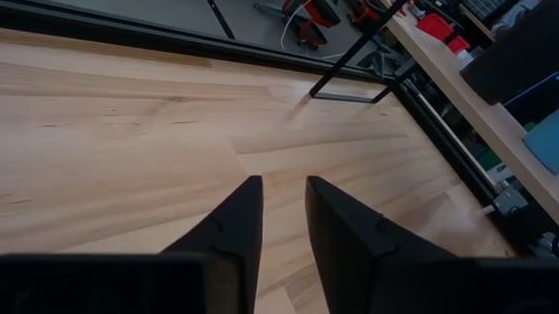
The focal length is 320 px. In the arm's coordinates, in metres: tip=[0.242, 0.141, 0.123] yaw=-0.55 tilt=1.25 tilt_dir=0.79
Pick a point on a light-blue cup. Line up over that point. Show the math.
Light-blue cup: at (549, 138)
Where the gripper would land: (137, 313)
Offset right in the image ≈ 0.343 m
Offset up in the image ≈ 0.192 m
Image right, in the arm's axes = (cos(yaw), sin(yaw)) = (cos(-0.55), sin(-0.55)) = (0.853, -0.523)
Image up, in the arm's axes = (-sin(yaw), cos(yaw)) = (0.523, 0.853)
Move = offset right × image right + offset up × image up = 0.343 × (0.853, -0.523) + 0.192 × (0.523, 0.853) = (0.393, -0.016) m
New position = tip + move = (0.242, 0.141) + (0.393, -0.016) = (0.635, 0.125) m
Distance to move = √(0.393² + (-0.016)²) = 0.393 m
Already lined up (within 0.02 m)? 0.393 ≥ 0.02, so no
